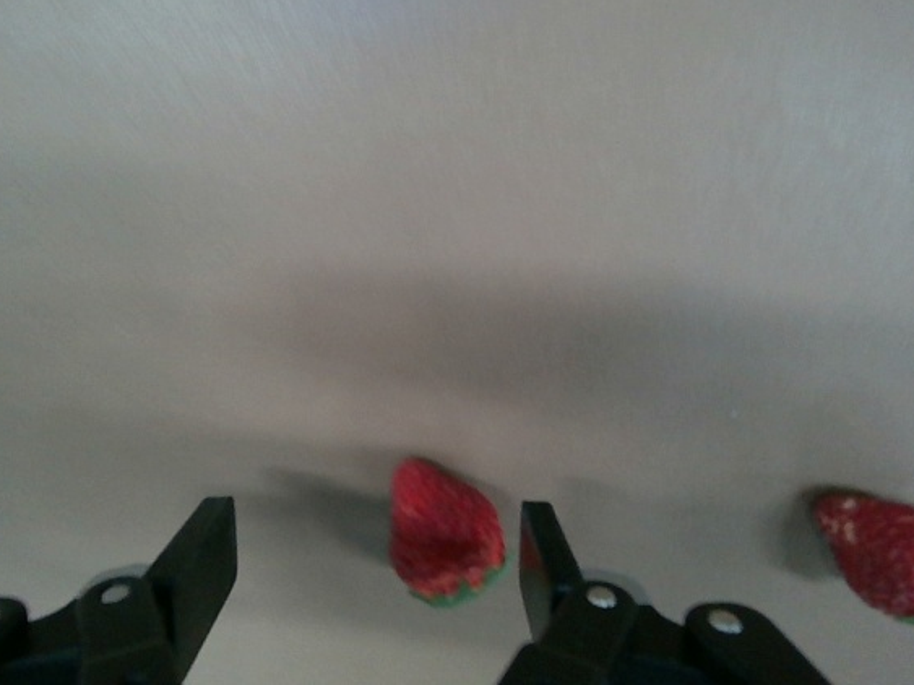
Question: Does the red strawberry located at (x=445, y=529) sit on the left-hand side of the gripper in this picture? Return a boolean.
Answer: False

